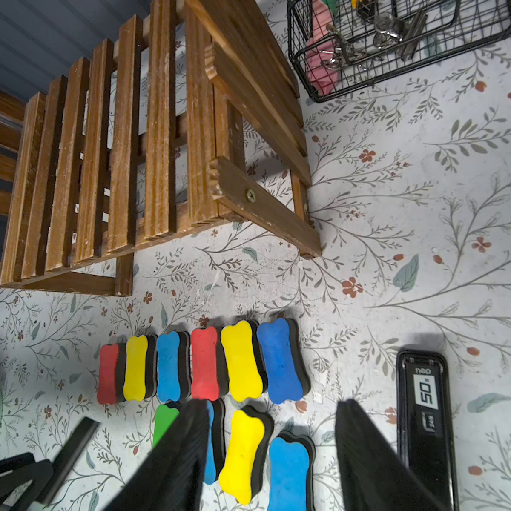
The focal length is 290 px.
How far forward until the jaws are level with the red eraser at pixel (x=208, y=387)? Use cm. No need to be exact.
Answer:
The approach depth from the fingertips to the red eraser at pixel (x=208, y=387) is about 15 cm.
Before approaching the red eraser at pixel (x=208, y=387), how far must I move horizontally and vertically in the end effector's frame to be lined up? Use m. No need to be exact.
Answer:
To center the red eraser at pixel (x=208, y=387) on the tool axis, the gripper moves 0.07 m to the left and 0.17 m down.
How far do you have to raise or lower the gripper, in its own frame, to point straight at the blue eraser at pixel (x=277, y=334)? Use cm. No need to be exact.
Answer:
The up/down move of the end effector in its own frame that lines it up with the blue eraser at pixel (x=277, y=334) is 11 cm down.
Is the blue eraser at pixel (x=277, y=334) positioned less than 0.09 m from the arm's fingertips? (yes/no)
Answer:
no
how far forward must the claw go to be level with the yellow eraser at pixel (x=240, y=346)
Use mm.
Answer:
The fingertips would draw level with the yellow eraser at pixel (x=240, y=346) after a forward move of 164 mm.
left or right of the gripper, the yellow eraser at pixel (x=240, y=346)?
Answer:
The yellow eraser at pixel (x=240, y=346) is positioned to the gripper's left.
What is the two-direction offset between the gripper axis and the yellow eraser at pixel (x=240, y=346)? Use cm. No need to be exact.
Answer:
The sideways and vertical offset from the gripper's axis to the yellow eraser at pixel (x=240, y=346) is 4 cm to the left and 13 cm down.
